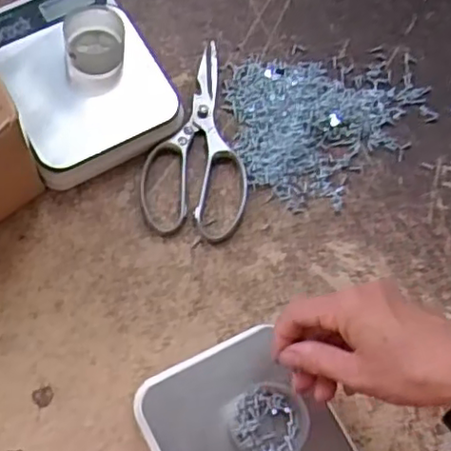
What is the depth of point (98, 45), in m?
0.58
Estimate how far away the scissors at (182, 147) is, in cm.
61.0
